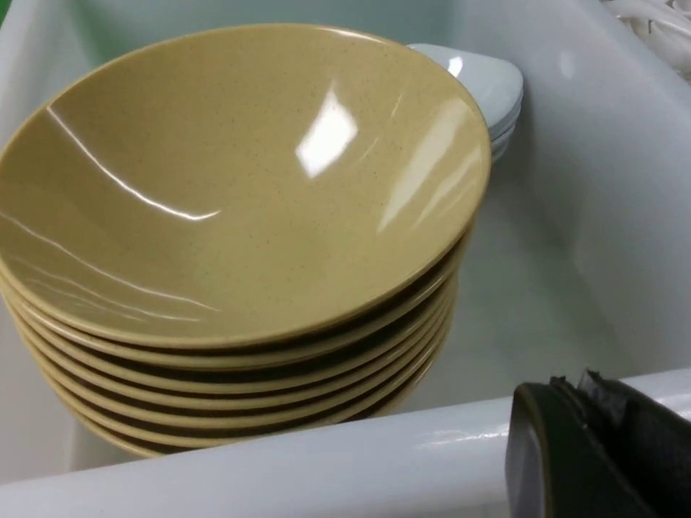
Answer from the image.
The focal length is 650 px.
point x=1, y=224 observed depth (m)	0.264
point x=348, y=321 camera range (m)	0.229
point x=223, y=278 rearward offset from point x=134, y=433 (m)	0.096
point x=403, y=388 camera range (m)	0.280
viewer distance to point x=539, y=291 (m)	0.437
